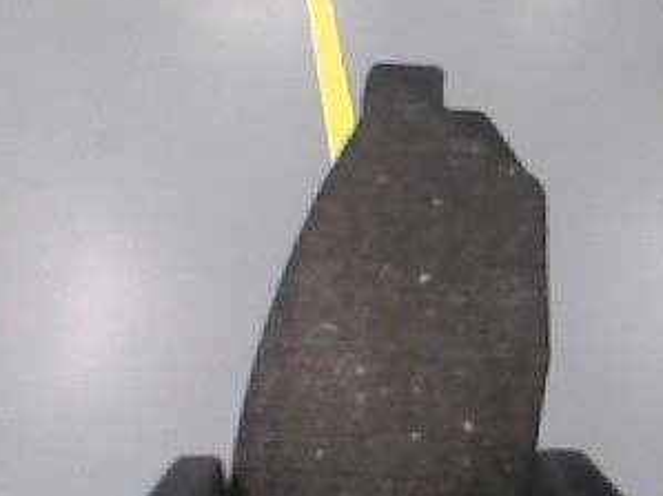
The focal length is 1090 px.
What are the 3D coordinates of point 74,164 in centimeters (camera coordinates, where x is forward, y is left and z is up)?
(190.0, 44.0, 14.3)

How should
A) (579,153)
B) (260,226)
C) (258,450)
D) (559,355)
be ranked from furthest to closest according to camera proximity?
1. (579,153)
2. (260,226)
3. (559,355)
4. (258,450)

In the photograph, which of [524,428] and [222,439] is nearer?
[524,428]

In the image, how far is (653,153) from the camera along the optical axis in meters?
1.919

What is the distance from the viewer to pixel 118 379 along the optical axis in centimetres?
149.5

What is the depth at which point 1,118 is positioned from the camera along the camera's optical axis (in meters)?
2.021

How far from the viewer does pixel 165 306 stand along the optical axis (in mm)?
1614

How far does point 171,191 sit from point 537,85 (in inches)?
29.67

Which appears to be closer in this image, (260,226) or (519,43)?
(260,226)

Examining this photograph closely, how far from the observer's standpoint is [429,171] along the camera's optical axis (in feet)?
0.521

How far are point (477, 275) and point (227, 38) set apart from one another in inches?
85.32

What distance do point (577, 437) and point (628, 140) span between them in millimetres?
741

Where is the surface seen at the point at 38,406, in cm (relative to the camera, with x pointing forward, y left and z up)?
(146.1, 38.4, -20.9)

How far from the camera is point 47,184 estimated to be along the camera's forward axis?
1.853m

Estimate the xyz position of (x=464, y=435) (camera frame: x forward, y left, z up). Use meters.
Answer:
(0.132, -0.016, -0.023)

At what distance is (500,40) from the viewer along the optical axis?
2.251 meters

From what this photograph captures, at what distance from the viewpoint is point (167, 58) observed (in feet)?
7.184

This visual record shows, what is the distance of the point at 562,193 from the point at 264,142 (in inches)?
20.93

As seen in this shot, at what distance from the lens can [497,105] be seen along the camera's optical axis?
203.3 cm

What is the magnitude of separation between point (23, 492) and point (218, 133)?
0.819m

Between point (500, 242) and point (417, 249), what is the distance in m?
0.012

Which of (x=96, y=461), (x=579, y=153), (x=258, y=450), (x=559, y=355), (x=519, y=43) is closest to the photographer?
(x=258, y=450)

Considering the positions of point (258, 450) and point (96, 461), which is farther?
point (96, 461)
